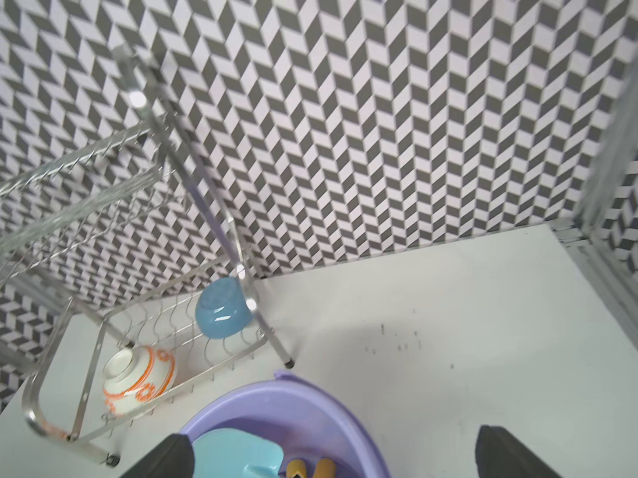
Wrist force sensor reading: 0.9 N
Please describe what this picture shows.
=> A white surface holds a metal rack with a blue bowl and an orange-and-white bowl, next to a purple tub containing a pale-blue item and other objects, against a black, white and grey geometric-patterned backdrop.
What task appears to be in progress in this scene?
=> The robot appears to be sorting dishware between a tub and a rack.
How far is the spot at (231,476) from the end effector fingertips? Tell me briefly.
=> The spot at (231,476) sits 246 millimetres from the gripper's fingertips.
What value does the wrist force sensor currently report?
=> The wrist force sensor reports 0.9 N.
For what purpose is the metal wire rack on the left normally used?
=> Holding and drying dishes
